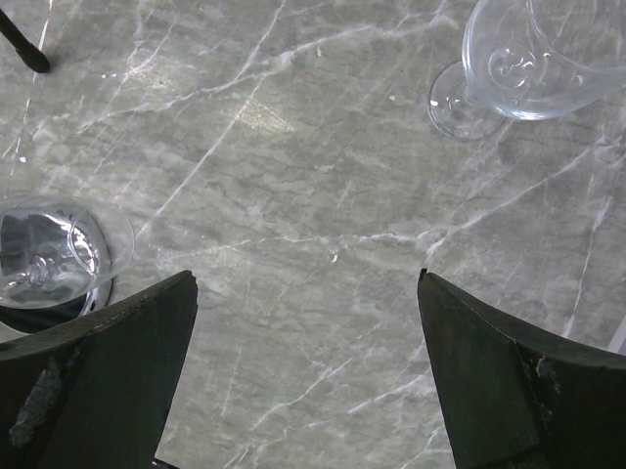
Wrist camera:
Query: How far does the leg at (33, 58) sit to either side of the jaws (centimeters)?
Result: Left 26.0 centimeters.
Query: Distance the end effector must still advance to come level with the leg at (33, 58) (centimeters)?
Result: 26.3 centimeters.
